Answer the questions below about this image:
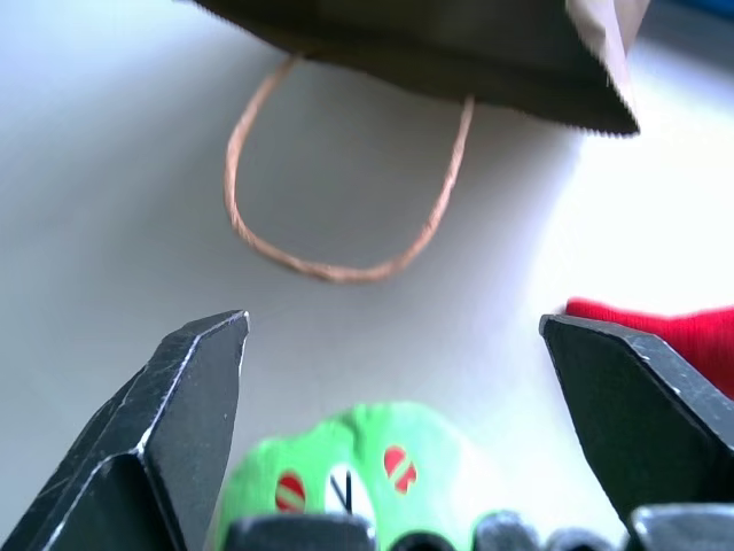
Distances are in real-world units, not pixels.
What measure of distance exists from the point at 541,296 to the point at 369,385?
3.74 inches

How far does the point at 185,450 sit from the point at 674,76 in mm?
339

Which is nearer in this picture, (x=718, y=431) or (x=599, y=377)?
(x=718, y=431)

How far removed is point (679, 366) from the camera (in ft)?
0.232

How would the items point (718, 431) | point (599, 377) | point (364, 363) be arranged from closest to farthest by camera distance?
point (718, 431), point (599, 377), point (364, 363)

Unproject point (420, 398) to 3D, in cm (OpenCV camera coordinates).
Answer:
(2.7, 5.5, 20.2)

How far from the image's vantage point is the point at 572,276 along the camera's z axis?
22.6 centimetres

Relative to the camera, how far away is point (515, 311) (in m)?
0.219

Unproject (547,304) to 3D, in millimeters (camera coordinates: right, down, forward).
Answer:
(91, 14, 220)

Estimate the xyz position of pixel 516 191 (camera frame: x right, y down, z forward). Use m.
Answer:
(0.086, -0.046, 0.249)

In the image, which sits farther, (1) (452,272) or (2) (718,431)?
(1) (452,272)

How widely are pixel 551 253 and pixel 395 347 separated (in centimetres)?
9.5

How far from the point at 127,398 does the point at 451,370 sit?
0.534ft

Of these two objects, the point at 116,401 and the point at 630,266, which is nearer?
the point at 116,401

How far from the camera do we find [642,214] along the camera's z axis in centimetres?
23.9

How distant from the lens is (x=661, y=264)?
225 mm

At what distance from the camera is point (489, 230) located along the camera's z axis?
23.9cm

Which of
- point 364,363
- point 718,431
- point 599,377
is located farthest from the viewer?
point 364,363

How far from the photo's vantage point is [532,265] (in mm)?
229

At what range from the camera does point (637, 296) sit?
0.715 ft

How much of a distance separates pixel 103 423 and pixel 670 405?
0.267ft

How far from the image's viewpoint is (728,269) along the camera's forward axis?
0.222m

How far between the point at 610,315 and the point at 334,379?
0.131m
